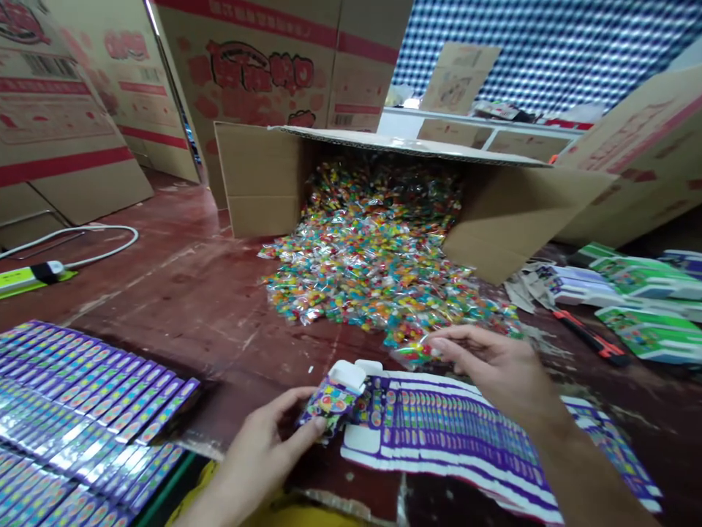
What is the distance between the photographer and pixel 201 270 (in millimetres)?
510

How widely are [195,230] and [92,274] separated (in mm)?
272

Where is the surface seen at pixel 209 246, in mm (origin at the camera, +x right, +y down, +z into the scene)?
(-385, -59, 587)

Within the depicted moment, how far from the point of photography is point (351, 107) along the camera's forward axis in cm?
81.1

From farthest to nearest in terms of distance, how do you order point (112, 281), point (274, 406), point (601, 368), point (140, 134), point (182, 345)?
point (140, 134) → point (601, 368) → point (112, 281) → point (182, 345) → point (274, 406)

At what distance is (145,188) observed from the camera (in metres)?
0.711

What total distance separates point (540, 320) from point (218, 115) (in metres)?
1.012

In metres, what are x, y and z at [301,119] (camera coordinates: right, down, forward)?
(-0.158, -0.596, 0.701)

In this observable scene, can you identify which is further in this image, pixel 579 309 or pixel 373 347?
pixel 579 309

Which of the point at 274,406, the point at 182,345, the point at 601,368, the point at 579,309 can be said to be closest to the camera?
the point at 274,406

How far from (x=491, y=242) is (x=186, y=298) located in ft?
2.191

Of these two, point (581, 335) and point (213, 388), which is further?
point (581, 335)

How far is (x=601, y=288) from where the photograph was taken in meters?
0.614

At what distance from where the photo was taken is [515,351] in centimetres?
23.1

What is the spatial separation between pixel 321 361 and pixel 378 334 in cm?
12.3

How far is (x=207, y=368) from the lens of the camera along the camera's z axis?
13.38 inches

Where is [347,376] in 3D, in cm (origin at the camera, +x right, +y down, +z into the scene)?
(-0.5, 19.2, 29.6)

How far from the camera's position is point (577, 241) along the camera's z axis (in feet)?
2.804

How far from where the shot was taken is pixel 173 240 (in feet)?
1.916

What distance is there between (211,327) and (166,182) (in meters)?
0.943

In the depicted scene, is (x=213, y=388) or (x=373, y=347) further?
(x=373, y=347)

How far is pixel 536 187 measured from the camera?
439 mm

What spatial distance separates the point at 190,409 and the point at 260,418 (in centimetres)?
14.5
